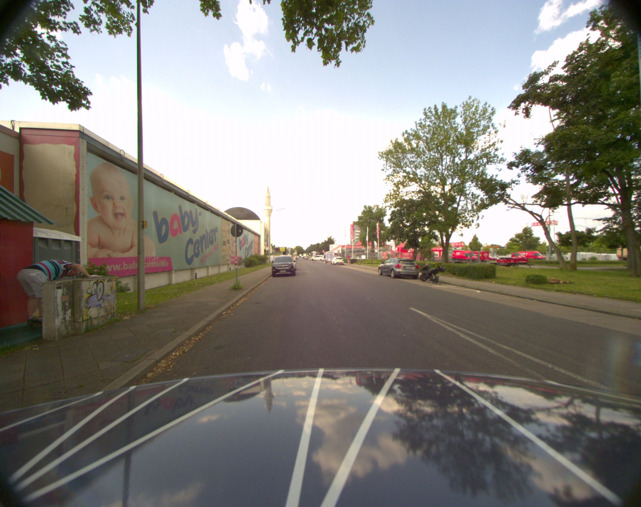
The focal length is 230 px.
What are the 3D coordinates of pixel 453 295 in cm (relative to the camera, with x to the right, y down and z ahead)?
(570, 170, 972)

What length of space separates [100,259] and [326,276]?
13.5 m

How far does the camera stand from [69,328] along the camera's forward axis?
4.08 m

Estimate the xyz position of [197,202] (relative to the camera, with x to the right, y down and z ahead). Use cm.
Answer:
(-1163, -500, 2101)

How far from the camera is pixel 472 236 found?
5407cm

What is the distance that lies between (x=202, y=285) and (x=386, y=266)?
12426 mm

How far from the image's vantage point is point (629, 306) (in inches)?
284

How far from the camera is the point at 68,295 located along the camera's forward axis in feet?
13.5

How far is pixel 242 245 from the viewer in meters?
39.3

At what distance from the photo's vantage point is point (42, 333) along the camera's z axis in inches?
166

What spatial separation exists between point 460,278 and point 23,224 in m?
18.7

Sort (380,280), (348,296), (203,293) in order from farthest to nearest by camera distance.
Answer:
(380,280) → (203,293) → (348,296)

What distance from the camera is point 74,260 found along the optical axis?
5697mm

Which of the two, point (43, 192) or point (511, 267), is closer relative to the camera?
point (43, 192)

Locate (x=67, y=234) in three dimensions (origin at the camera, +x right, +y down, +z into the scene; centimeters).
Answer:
(-1077, -90, 954)

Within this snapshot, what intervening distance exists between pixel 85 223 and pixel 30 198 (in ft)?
6.55

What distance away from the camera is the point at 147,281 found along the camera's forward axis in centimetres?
1491

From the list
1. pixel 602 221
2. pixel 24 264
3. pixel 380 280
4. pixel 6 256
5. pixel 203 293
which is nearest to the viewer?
pixel 6 256

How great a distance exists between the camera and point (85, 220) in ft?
32.7

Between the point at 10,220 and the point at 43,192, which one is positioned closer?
the point at 10,220

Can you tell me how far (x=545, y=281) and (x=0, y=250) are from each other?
799 inches

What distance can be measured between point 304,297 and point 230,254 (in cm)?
2609
